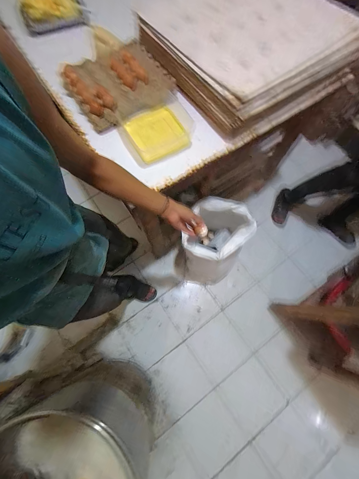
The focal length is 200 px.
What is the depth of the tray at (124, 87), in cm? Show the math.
Opposite edges: (76, 102), (159, 63)
Actual size ≈ 32.5 cm
Apparent size = √((159 - 76)² + (102 - 63)²) = 92 px
Depth = focal length × actual size / apparent size = 200 × 32.5 / 92 = 70.7 cm
